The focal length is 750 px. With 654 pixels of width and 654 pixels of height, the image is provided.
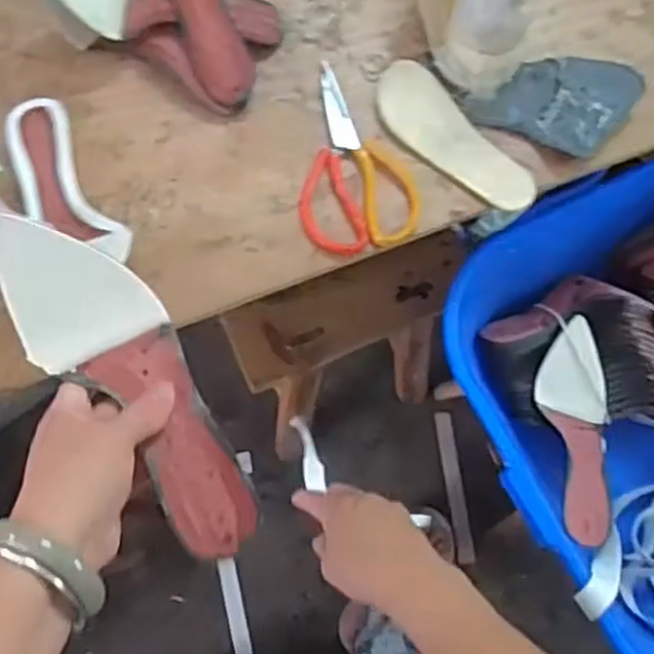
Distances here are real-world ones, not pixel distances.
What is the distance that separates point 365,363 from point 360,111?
707mm

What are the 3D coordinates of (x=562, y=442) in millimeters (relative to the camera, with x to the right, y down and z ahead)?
(259, 128, 833)

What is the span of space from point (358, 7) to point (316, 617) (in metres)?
0.97

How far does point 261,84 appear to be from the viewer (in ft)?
2.40

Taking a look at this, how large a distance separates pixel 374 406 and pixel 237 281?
0.75m

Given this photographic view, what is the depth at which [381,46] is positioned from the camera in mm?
754

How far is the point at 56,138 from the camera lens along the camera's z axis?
689 mm

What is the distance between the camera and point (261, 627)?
4.278ft

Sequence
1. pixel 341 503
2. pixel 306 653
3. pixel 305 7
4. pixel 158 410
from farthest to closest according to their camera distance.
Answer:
1. pixel 306 653
2. pixel 305 7
3. pixel 341 503
4. pixel 158 410

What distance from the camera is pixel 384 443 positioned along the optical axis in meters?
1.37

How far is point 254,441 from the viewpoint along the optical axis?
134.8 cm

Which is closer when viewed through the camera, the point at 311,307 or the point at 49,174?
the point at 49,174

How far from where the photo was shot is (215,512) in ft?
1.49

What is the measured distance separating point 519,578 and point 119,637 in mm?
695

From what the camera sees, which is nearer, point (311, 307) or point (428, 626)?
point (428, 626)

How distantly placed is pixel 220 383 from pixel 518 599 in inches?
25.05

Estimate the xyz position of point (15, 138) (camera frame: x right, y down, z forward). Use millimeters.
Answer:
(-290, -174, 689)

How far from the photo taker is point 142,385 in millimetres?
474

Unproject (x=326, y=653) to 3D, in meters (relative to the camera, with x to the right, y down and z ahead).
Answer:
(-0.002, 0.545, 1.248)

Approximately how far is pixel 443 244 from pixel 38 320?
63.8cm

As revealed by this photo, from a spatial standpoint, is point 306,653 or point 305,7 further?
point 306,653

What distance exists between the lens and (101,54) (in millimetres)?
717

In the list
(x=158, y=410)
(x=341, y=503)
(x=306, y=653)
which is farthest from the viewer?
(x=306, y=653)
